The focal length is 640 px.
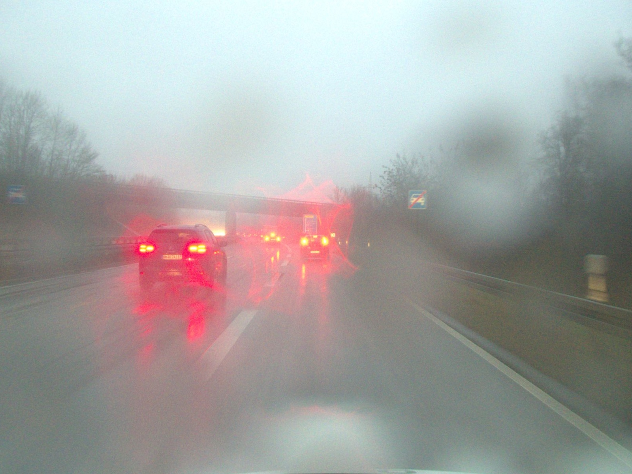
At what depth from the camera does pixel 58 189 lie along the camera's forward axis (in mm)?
22561

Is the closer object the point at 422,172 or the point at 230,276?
the point at 230,276

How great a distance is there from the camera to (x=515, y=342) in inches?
353

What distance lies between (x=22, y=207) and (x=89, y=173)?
2.47m

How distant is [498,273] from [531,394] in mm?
24845

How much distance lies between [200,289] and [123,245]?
6.57 feet

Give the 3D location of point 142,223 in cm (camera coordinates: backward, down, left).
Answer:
(-1482, -29, 399)

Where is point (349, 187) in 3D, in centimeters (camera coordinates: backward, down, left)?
(-2199, -163, -117)

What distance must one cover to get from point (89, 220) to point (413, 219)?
11.4m

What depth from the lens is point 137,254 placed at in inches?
581

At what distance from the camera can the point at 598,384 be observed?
6415mm

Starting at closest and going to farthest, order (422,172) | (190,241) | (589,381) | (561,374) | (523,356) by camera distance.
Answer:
(589,381) < (561,374) < (523,356) < (190,241) < (422,172)

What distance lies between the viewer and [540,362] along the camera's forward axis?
301 inches

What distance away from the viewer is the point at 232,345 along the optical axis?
8.79 m

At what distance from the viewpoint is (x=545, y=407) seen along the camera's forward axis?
19.4 feet

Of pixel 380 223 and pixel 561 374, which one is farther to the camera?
pixel 380 223

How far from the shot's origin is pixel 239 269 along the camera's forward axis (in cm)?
1509

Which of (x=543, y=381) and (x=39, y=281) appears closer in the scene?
(x=543, y=381)

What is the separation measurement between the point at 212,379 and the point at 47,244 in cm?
1773

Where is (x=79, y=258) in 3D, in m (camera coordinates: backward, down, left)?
(-22.87, 0.74, 8.38)

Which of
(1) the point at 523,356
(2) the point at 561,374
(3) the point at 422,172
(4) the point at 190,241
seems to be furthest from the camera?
(3) the point at 422,172

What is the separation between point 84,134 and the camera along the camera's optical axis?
891 inches

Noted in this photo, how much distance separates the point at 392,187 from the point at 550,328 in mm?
12481
